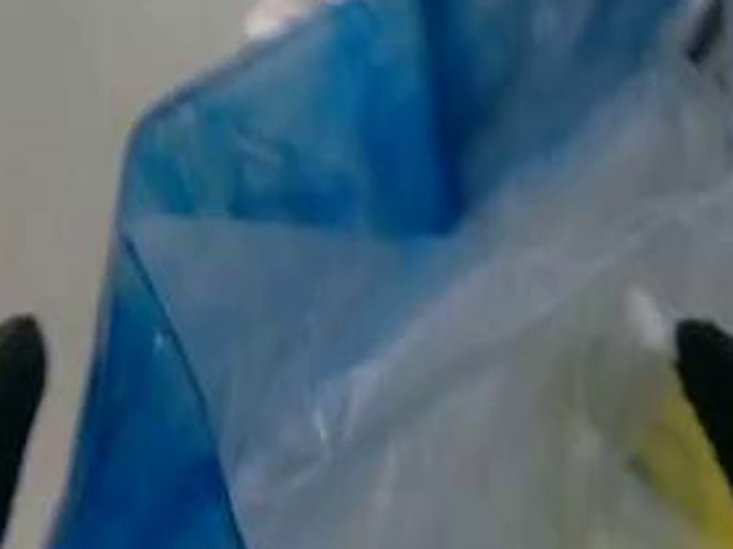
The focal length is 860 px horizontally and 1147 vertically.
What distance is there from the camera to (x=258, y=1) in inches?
13.04

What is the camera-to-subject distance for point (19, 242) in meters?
0.392

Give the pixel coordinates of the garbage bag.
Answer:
[489, 313]

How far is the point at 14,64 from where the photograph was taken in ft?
1.290

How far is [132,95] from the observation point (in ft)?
1.179

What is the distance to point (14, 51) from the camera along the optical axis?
39.3 centimetres

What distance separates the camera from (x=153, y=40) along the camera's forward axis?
35.4cm

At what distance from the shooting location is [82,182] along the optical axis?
0.374m
